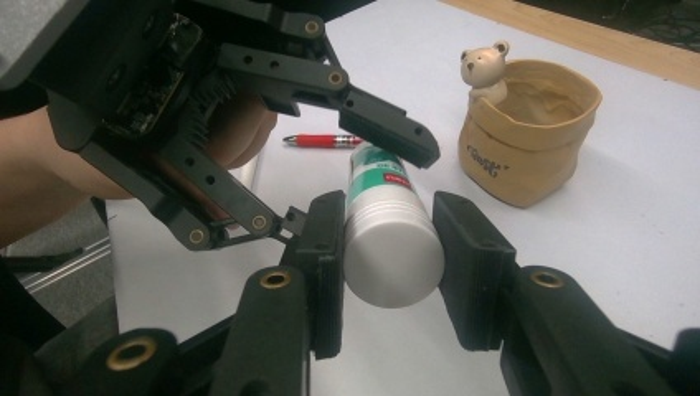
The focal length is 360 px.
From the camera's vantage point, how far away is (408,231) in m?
0.078

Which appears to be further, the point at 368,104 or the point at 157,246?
the point at 157,246

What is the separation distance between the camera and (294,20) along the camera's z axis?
13.9 centimetres

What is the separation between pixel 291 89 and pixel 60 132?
86mm

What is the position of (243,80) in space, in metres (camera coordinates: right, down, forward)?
(-0.043, -0.048, 0.143)

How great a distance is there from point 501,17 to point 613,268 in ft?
1.352

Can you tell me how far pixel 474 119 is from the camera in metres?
0.245

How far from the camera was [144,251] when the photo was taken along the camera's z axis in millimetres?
291

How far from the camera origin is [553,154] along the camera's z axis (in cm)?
22.5

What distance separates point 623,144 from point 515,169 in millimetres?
125

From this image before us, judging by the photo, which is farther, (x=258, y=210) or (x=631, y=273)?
(x=631, y=273)

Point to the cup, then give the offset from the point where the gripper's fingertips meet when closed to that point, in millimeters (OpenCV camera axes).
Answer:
[525,144], offset (99, -42, 108)

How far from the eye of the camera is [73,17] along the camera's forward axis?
0.096 meters

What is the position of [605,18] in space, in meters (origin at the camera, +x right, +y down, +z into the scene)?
(1.088, -0.770, 1.516)

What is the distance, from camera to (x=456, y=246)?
0.247ft

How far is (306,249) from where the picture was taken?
69 mm

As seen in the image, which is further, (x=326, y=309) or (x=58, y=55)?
(x=58, y=55)

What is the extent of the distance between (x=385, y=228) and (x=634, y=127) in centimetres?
32.8
